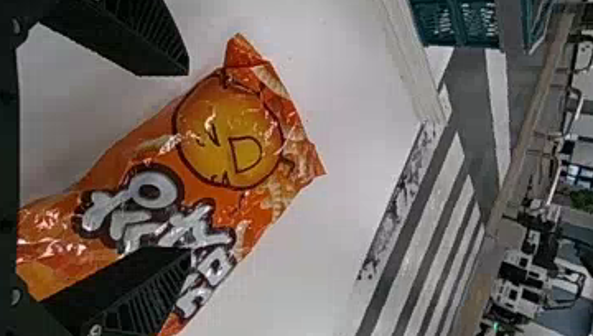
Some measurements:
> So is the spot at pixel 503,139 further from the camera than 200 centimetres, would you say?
Yes
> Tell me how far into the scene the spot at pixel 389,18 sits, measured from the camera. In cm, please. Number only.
44.9
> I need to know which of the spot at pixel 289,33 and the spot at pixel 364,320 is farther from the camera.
spot at pixel 364,320
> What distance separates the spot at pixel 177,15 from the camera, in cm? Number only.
26.4
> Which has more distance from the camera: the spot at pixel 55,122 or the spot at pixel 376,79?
spot at pixel 376,79
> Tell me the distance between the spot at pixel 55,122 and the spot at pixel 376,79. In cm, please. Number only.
38.5
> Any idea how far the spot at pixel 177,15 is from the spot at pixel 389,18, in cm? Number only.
29.0
